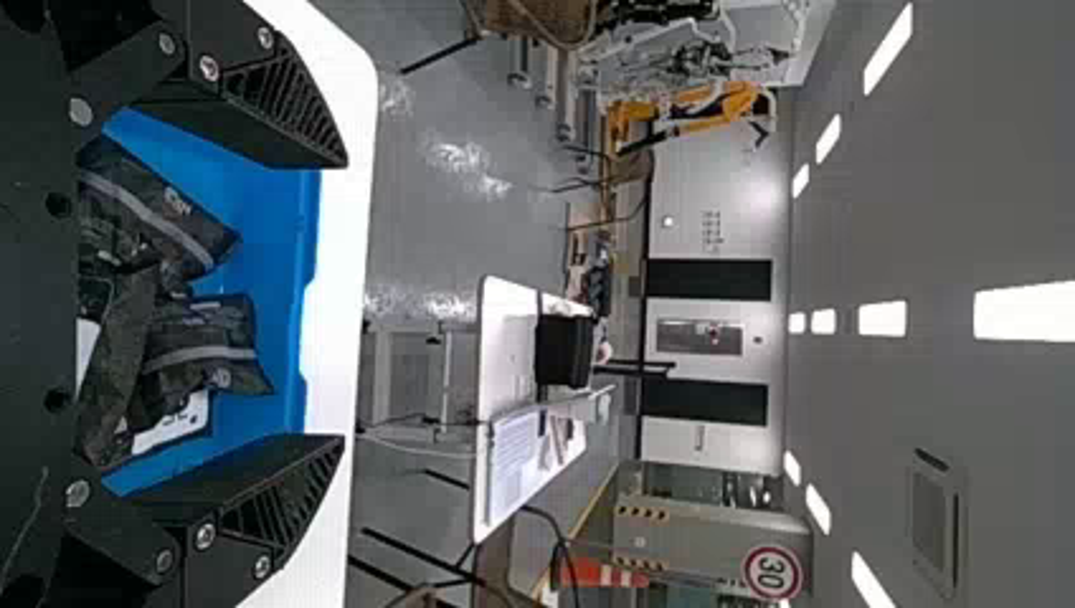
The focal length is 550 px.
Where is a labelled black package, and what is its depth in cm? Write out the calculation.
Location: (143, 221)
Opposite edges: (113, 258), (169, 183)
Span in the image = √((169 - 113)² + (258 - 183)²) = 94 px
Physical span ≈ 6.5 cm
Depth = focal length · physical span / span in the image = 550 · 6.5 / 94 = 38.0 cm
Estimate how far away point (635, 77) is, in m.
5.012
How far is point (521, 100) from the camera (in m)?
3.552
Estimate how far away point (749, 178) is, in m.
9.515
